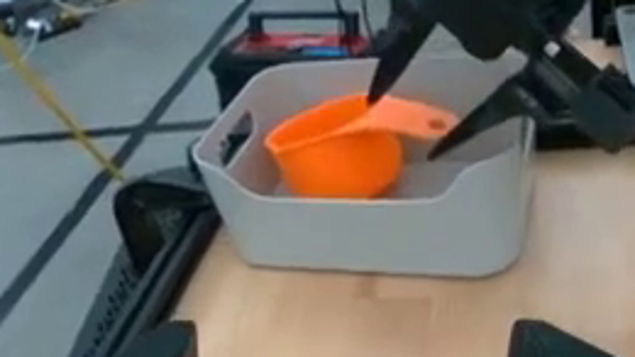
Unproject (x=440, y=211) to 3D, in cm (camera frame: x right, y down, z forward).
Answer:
(6.8, 1.9, 44.2)

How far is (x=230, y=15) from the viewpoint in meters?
3.593

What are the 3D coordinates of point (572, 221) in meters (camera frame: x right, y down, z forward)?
(0.153, 0.026, 0.484)

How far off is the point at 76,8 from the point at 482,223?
3.859 m

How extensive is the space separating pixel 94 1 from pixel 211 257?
156.16 inches

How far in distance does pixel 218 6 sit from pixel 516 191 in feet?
11.245

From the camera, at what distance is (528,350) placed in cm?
9.8

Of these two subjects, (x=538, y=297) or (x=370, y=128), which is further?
(x=370, y=128)

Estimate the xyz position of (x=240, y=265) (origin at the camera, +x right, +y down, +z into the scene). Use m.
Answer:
(-0.050, 0.057, 0.511)

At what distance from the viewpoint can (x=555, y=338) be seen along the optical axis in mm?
98

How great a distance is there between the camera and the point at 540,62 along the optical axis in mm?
384

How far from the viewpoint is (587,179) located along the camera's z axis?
0.517 meters

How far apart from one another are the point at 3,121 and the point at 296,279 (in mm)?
2925

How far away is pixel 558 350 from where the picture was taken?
0.094 m

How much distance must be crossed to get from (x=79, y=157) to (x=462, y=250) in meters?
2.410

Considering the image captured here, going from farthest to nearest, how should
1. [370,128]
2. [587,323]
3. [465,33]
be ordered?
1. [370,128]
2. [587,323]
3. [465,33]

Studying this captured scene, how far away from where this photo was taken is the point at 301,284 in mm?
482

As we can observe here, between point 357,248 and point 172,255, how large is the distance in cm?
12.4

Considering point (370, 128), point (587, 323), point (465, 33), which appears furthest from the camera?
point (370, 128)

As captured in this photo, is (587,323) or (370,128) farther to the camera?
(370,128)

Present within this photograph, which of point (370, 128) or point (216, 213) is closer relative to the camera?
point (370, 128)

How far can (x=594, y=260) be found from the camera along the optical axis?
44.9cm

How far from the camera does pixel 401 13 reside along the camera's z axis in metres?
0.409
